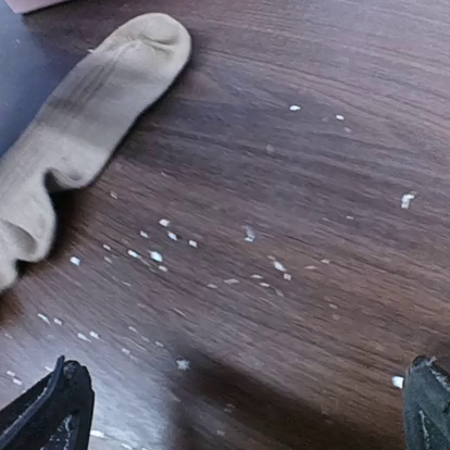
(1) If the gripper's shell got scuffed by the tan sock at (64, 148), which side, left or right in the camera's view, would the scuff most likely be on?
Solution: left
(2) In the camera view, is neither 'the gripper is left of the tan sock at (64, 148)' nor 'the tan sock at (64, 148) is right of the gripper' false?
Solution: no
